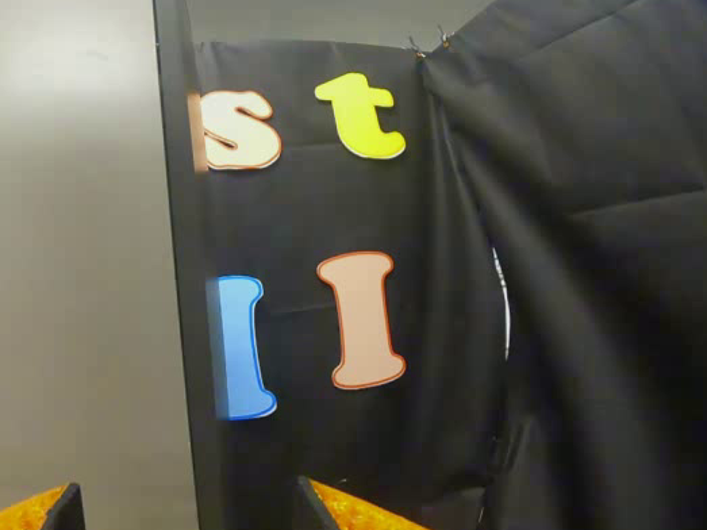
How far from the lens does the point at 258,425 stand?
2.533ft

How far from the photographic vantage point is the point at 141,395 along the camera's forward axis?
0.204 metres

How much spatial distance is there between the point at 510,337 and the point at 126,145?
0.899 m

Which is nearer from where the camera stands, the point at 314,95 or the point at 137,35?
the point at 137,35

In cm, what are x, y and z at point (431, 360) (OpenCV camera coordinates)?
(18.9, 23.5, 96.4)

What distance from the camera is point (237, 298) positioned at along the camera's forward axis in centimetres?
77.3

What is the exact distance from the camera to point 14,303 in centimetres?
18.4

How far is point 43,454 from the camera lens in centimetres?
17.9

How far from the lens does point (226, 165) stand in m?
0.853

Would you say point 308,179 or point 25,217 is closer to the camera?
point 25,217

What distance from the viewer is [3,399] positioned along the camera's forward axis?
174 mm

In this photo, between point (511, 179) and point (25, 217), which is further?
point (511, 179)

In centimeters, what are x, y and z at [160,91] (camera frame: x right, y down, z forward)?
(-10.8, -12.6, 23.0)

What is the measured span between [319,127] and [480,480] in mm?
983

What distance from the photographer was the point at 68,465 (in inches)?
7.21

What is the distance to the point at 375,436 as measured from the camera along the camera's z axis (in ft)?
2.861

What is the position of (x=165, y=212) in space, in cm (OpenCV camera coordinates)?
(-10.1, -3.5, 22.1)

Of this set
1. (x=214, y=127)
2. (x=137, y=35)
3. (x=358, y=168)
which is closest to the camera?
(x=137, y=35)

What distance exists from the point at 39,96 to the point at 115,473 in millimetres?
273

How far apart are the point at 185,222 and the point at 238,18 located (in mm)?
1134

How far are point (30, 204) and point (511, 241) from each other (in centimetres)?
90.1

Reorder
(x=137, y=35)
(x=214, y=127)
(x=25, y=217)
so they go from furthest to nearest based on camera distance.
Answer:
1. (x=214, y=127)
2. (x=137, y=35)
3. (x=25, y=217)

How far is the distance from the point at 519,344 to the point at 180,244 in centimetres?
85.4
